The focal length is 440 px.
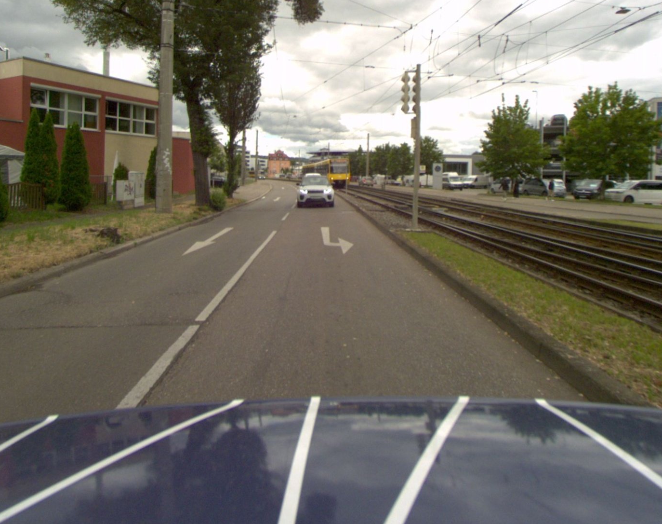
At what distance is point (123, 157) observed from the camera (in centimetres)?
2496

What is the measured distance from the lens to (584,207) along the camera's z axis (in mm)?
27704

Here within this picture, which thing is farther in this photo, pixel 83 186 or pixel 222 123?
pixel 222 123

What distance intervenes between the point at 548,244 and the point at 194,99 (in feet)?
46.0

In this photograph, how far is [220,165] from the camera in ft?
169

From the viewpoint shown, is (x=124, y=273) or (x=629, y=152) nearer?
(x=124, y=273)

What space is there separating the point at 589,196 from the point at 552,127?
938 inches

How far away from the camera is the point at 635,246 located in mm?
10875

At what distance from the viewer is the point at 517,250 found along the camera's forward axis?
10.0 metres

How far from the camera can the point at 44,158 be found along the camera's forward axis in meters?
14.1

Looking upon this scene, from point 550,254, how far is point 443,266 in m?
4.06

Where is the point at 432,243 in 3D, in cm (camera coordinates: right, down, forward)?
(229, -45, 1017)

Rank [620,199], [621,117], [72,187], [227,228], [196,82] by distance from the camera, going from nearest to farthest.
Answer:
[227,228] < [72,187] < [196,82] < [621,117] < [620,199]

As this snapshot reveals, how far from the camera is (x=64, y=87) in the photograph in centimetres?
2108

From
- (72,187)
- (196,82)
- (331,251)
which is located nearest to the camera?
(331,251)

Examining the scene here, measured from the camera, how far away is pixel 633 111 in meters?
29.0

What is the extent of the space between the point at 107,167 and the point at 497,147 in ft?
110

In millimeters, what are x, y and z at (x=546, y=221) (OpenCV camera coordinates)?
(7882, -1564, 16423)

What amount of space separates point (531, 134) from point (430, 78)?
27497mm

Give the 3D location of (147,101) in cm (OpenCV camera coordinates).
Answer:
(-1154, -994, 2563)

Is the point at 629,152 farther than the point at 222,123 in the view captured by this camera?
Yes

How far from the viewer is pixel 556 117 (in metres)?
53.4

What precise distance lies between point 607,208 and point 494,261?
22.1 meters
